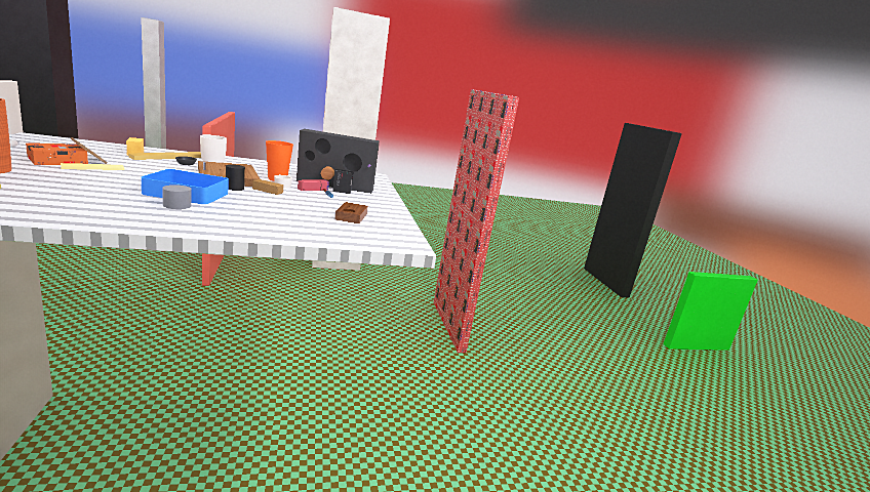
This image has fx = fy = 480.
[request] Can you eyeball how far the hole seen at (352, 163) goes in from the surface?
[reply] 2 cm
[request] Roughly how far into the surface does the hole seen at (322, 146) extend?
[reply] 2 cm
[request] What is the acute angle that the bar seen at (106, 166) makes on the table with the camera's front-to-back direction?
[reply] 50 deg
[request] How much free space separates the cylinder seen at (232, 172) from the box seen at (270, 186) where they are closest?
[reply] 2 cm
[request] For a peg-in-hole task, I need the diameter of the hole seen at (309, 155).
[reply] 3 cm
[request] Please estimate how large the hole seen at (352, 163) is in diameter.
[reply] 5 cm
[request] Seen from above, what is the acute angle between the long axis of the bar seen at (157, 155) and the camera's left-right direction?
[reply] 55 deg
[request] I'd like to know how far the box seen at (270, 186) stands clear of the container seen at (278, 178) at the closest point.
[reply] 4 cm
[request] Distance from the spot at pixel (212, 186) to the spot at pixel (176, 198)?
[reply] 9 cm
